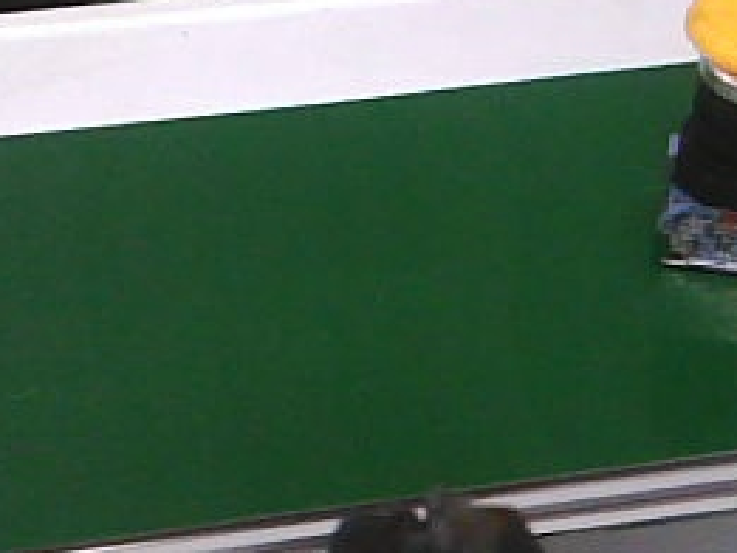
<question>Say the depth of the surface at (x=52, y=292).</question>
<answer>373 millimeters.</answer>
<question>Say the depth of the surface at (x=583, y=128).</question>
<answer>411 millimeters.</answer>
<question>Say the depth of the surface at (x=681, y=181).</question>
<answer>356 millimeters.</answer>
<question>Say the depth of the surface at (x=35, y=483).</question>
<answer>330 millimeters.</answer>
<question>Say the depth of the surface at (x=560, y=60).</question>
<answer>549 millimeters.</answer>
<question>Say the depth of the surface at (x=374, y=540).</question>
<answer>106 millimeters.</answer>
